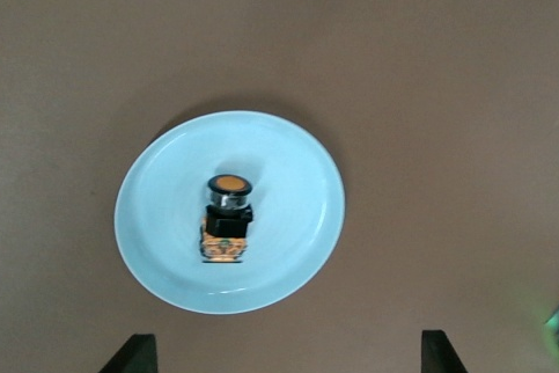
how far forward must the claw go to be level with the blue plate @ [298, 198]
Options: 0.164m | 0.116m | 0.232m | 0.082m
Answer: 0.232m
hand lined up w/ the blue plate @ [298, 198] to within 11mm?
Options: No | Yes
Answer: No
